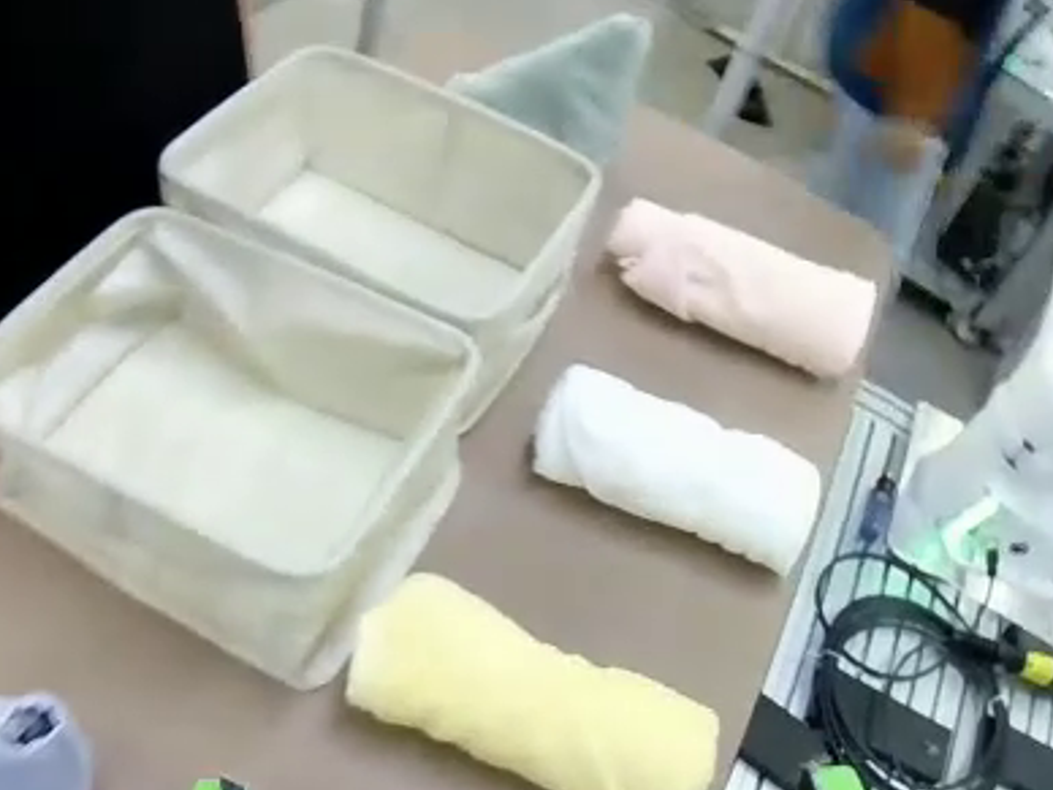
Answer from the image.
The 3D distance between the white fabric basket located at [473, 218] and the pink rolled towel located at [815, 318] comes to 31.2cm.
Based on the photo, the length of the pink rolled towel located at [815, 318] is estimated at 24.5cm.
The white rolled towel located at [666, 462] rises 7.9cm from the work surface.
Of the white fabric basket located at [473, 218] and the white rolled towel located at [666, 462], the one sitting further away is the white fabric basket.
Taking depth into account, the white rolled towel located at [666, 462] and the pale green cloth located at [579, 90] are 40.2cm apart.
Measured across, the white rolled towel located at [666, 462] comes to 8.5cm.
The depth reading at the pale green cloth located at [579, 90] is 85.3cm.
